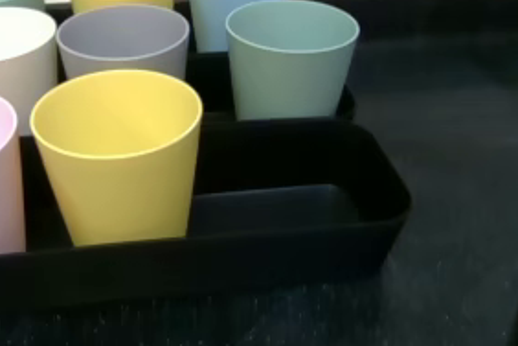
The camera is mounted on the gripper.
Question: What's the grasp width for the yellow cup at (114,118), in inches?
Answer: About 2.5 inches across.

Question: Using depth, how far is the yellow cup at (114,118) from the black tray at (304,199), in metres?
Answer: Roughly 0.120 metres.

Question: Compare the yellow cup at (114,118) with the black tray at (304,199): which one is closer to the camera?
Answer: The yellow cup is nearer.

